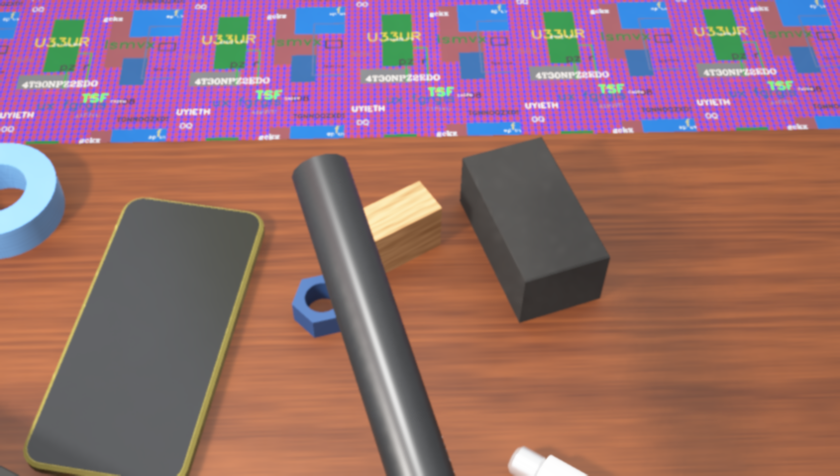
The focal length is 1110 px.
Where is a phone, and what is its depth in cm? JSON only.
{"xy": [148, 343], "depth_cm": 51.9}
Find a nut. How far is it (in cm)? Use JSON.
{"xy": [309, 316], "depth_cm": 52.2}
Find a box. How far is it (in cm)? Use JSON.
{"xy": [532, 229], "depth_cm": 52.6}
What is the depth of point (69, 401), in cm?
50.0
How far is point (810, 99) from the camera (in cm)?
181.8
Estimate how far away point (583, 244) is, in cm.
52.1
